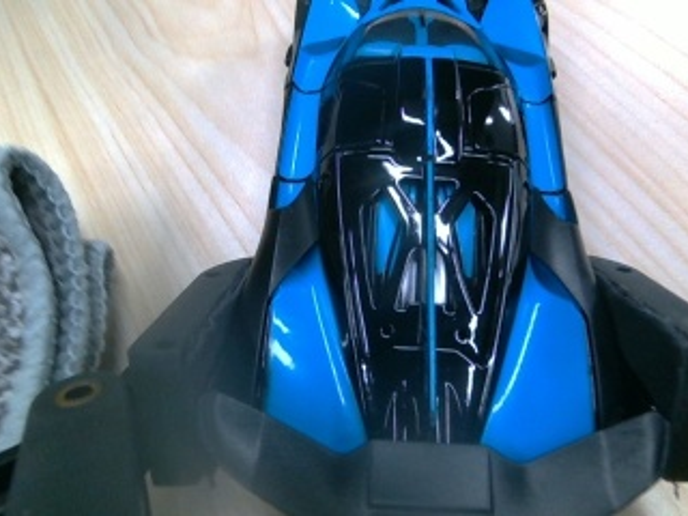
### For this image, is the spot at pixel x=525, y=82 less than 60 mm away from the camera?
No

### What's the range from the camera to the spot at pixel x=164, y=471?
69 mm

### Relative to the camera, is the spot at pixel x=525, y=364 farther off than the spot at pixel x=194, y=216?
No

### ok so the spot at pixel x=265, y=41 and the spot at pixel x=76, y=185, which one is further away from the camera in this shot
The spot at pixel x=265, y=41

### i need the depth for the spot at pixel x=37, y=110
148 mm

